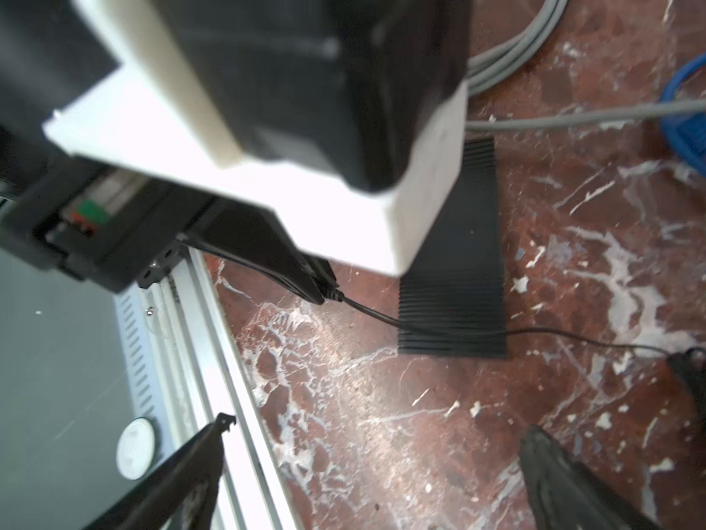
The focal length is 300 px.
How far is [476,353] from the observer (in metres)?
0.170

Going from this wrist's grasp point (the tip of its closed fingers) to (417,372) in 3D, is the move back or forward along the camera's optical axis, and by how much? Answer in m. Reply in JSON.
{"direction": "forward", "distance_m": 0.113}

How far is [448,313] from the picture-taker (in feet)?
0.597

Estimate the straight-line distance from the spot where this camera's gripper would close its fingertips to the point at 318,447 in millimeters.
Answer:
153

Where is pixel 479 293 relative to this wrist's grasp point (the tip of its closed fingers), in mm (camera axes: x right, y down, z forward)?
(73, -35, 84)

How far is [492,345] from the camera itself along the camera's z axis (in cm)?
16.7

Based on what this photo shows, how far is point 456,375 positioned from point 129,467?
1.003 ft

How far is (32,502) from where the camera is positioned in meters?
0.339

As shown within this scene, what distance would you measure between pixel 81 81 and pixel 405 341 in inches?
6.88

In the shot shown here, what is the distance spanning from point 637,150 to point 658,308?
3.78 inches

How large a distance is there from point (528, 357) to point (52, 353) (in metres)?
0.541

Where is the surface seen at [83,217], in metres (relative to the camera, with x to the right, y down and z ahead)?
(-0.065, -0.011, 0.076)

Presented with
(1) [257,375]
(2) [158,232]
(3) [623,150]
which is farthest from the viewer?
(1) [257,375]

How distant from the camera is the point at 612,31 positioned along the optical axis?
21.1cm

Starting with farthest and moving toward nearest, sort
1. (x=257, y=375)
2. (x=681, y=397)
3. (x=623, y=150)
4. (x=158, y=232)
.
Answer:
1. (x=257, y=375)
2. (x=623, y=150)
3. (x=681, y=397)
4. (x=158, y=232)

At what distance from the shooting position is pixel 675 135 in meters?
0.168

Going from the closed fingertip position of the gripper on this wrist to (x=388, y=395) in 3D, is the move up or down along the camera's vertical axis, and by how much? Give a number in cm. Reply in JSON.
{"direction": "down", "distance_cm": 3.6}

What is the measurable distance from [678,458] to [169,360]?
386 millimetres

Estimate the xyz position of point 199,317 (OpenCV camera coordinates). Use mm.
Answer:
(-155, 50, 311)

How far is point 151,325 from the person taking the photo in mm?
333

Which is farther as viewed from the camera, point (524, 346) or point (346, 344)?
point (346, 344)

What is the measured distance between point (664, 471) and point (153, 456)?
1.230ft

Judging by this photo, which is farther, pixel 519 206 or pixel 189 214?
pixel 519 206

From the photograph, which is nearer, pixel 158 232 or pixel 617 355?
pixel 158 232

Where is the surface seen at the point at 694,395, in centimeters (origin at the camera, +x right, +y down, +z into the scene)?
(17.8, 6.3, 14.5)

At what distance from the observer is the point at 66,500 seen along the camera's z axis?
0.317 metres

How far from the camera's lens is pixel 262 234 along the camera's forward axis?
0.112 meters
